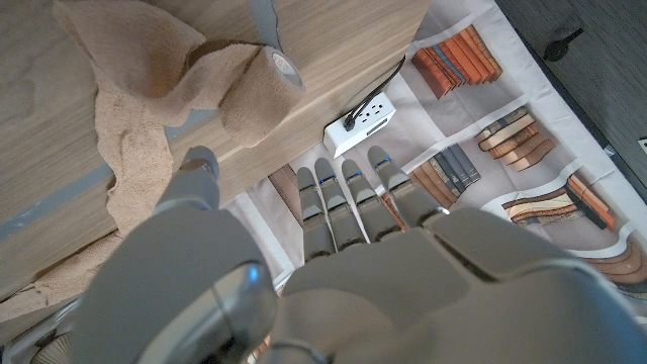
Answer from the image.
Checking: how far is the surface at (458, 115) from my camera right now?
45.7 cm
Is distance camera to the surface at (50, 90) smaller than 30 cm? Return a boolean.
true
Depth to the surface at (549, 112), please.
47.2 cm
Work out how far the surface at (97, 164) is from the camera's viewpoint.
19.9 cm
